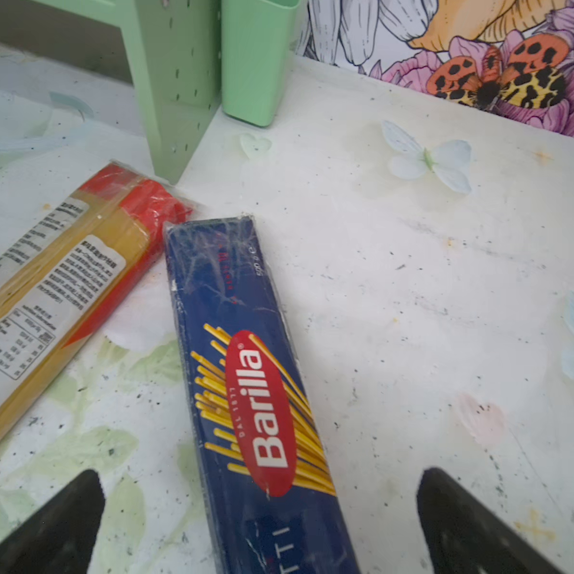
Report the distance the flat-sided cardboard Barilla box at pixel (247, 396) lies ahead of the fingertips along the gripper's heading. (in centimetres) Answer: about 7.6cm
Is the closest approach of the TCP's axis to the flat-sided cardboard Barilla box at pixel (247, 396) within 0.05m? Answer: yes
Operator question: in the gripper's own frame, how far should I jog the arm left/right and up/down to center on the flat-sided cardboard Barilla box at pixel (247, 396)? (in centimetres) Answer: 0.5cm to the left and 3.7cm down
